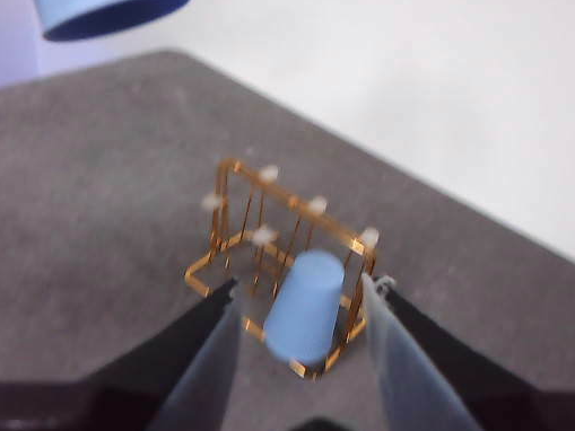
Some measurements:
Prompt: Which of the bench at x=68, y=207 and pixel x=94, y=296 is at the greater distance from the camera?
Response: It's the bench at x=68, y=207.

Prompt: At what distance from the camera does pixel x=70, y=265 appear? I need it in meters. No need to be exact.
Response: About 0.67 m.

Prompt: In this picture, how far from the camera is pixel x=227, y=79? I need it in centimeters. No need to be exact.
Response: About 112 cm from the camera.

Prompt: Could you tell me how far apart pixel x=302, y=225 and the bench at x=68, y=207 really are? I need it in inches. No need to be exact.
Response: Around 13 in.

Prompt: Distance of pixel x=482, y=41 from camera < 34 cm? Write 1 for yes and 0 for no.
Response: 0

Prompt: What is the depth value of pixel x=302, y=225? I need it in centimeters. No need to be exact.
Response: Roughly 80 cm from the viewpoint.

